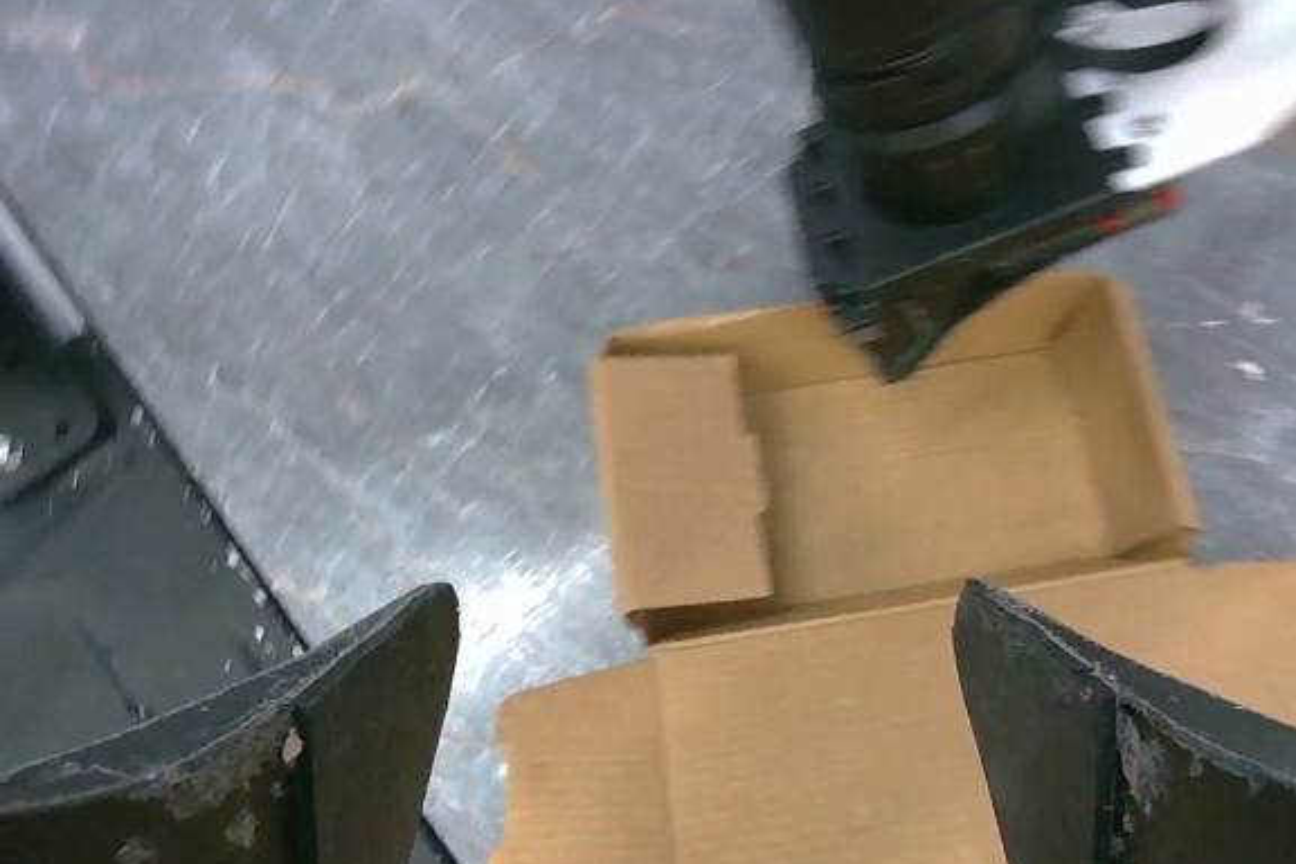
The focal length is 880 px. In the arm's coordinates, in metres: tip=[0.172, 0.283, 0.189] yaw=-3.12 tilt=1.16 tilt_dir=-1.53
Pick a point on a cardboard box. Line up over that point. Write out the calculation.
Cardboard box: at (757, 799)
Spot straight below the gripper: (715, 659)
Error right in the picture: about 0.010 m
Error up in the picture: about -0.036 m
Picture right, in the arm's axes = (cos(yaw), sin(yaw)) = (cos(-3.12), sin(-3.12)) = (-1.000, -0.022)
Picture up, in the arm's axes = (-sin(yaw), cos(yaw)) = (0.022, -1.000)
Move = error right * picture right + error up * picture up = 0.010 * (-1.000, -0.022) + (-0.036) * (0.022, -1.000) = (-0.011, 0.036) m
Goal = tip + move = (0.172, 0.283) + (-0.011, 0.036) = (0.161, 0.319) m
Length of the move = sqrt((-0.011)^2 + 0.036^2) = 0.038 m
Lined up already (within 0.02 m)? 0.038 >= 0.02, so no
